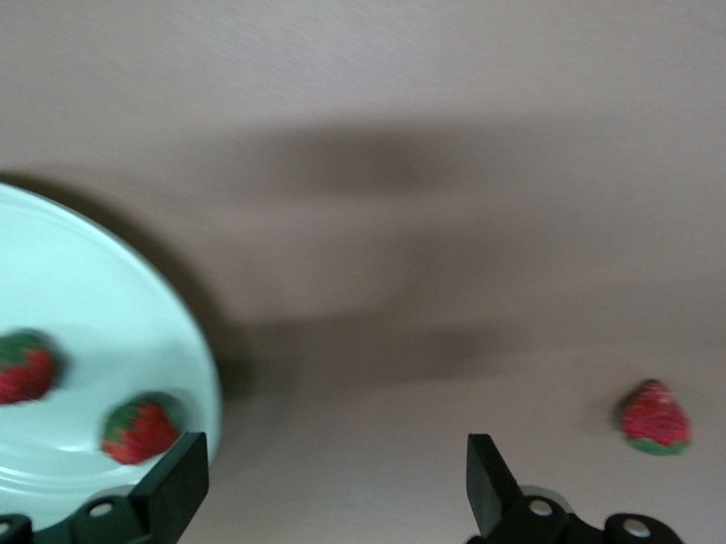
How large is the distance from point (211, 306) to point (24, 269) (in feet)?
0.282

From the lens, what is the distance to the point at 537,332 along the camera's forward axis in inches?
8.84

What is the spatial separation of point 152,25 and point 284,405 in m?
0.185

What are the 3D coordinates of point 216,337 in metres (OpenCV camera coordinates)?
(-0.076, 0.030, 0.222)

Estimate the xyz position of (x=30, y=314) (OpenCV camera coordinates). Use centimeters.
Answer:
(-16.3, 1.8, 21.1)

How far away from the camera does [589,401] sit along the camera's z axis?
0.241m

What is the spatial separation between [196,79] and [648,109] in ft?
0.621

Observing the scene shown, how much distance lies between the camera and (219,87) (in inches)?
7.05

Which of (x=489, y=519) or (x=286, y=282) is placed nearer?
(x=489, y=519)

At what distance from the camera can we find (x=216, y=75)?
17.7 cm

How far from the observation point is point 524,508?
4.12 inches

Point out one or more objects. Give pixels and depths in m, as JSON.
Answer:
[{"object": "plate", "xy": [102, 329], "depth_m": 0.215}]

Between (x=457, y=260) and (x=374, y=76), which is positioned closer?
(x=374, y=76)

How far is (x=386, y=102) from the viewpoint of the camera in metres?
0.182

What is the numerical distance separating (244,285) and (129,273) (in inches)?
2.04

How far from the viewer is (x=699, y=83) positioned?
182mm

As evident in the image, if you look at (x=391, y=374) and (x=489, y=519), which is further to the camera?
(x=391, y=374)

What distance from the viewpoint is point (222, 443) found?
0.247 metres
